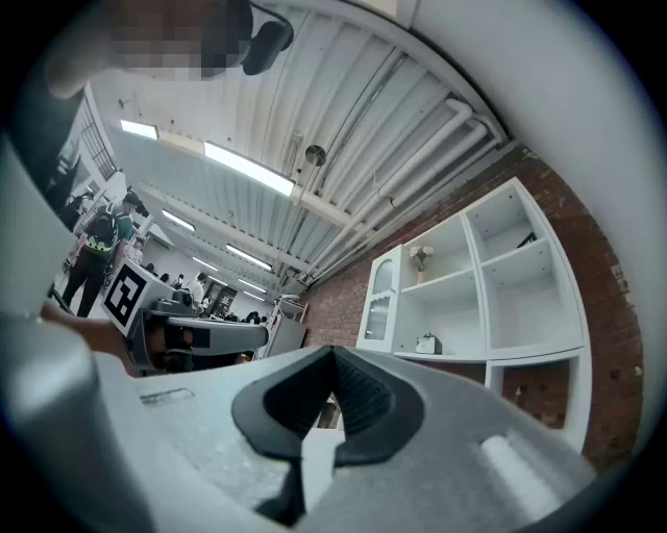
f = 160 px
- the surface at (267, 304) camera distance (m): 6.2
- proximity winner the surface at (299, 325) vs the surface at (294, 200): surface at (294, 200)
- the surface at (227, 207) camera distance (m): 3.1
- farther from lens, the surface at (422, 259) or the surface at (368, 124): surface at (368, 124)
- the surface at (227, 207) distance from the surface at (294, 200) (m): 2.2
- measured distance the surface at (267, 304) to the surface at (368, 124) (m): 6.6
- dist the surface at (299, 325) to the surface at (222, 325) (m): 3.3
